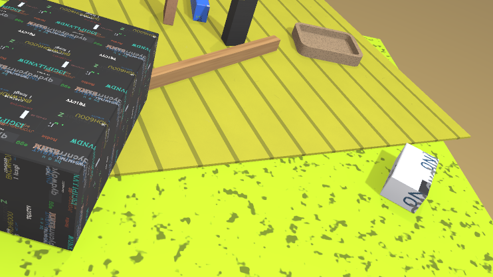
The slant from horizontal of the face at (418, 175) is 0°.
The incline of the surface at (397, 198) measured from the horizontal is 90°.
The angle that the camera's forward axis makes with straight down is 53°.
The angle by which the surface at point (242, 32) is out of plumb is 0°.
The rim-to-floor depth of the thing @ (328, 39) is 0.8 cm.
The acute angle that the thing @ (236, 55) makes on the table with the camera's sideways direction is 47°.
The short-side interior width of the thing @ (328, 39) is 4.9 cm.
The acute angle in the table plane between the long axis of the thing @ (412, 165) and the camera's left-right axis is 62°.
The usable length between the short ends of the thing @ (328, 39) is 6.6 cm.
